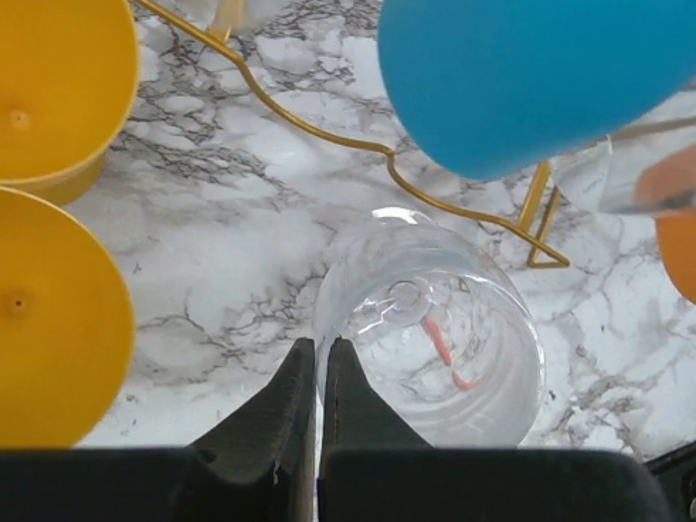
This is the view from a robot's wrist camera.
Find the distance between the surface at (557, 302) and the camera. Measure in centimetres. 46.2cm, roughly.
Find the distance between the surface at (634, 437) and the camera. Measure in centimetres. 50.7cm, roughly.
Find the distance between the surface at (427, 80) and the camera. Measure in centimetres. 18.7cm, roughly.
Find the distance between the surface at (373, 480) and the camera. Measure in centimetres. 3.2cm, roughly.
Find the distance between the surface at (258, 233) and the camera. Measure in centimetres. 35.2cm, roughly.
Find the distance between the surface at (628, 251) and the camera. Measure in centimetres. 50.0cm, roughly.
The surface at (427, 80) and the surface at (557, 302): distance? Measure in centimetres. My estimate is 32.7cm.
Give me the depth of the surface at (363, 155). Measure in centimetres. It's 38.3cm away.
